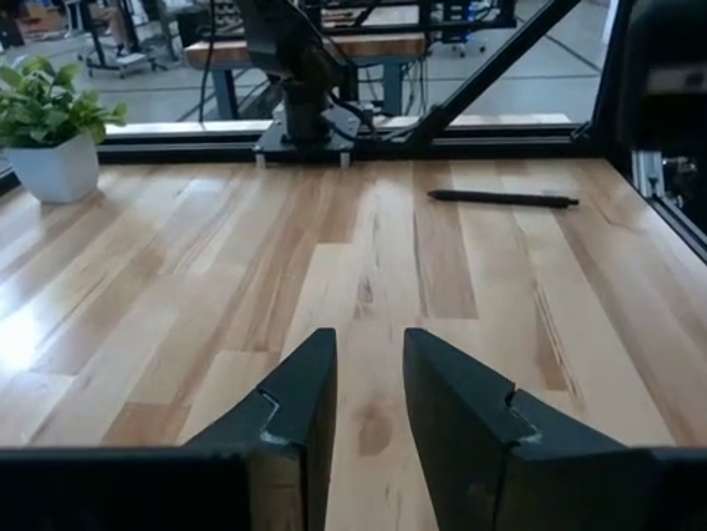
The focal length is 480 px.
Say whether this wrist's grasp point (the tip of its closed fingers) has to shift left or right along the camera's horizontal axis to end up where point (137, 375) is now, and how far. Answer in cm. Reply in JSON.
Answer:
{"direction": "left", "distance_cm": 14.9}

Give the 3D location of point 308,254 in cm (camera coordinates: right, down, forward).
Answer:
(-4.1, -1.0, 42.9)

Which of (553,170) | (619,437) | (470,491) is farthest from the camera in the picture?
(553,170)

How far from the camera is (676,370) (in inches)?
11.70

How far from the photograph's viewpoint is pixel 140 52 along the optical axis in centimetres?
485.5

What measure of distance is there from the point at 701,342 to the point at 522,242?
15.5 cm

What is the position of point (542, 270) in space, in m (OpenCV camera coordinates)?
(0.153, 0.004, 0.394)

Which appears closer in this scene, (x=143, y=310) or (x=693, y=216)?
(x=143, y=310)

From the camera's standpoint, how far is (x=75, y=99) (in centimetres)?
51.1

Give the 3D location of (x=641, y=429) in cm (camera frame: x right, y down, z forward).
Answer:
(15.6, 8.9, 26.2)

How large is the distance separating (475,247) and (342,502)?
0.864 ft

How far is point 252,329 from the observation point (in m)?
0.346

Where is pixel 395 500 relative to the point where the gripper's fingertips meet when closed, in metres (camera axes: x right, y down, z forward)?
(0.015, 0.095, 0.122)

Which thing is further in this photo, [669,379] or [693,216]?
[693,216]

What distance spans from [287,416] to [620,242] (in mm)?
434

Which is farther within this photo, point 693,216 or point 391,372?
point 693,216

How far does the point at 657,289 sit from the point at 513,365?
0.148m

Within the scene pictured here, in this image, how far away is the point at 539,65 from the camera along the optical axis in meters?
3.770

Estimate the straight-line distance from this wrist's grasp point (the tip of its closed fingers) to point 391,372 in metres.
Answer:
0.202

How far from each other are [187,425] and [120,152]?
50.0cm

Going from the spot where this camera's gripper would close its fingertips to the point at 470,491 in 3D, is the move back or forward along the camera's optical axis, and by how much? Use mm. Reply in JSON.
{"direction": "back", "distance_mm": 39}

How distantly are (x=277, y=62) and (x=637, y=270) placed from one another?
419 mm

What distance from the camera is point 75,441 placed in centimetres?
26.7

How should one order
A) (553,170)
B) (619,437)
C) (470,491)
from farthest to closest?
(553,170) > (619,437) > (470,491)

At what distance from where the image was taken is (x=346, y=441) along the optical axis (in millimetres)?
262

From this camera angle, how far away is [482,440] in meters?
0.066

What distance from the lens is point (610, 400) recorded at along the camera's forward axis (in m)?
0.280
